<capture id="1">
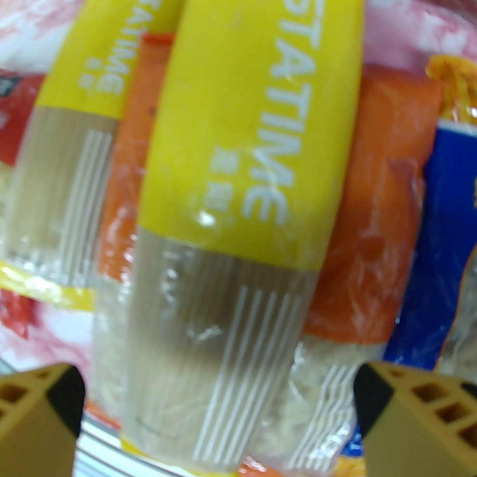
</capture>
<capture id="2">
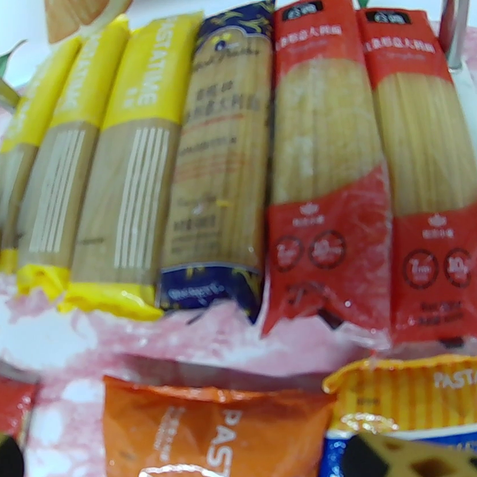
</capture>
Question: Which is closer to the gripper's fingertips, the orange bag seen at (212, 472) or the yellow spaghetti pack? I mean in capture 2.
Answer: orange bag

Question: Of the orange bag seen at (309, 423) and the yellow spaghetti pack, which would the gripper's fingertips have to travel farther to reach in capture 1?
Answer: yellow spaghetti pack

